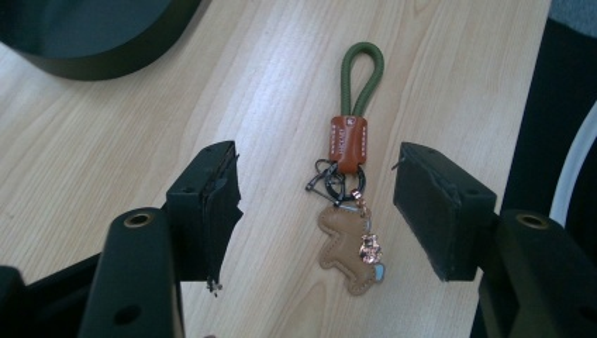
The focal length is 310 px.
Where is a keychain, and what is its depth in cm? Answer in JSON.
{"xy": [351, 251], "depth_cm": 20.1}
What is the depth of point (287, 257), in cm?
20.4
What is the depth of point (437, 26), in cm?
24.5
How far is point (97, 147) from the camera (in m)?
0.22
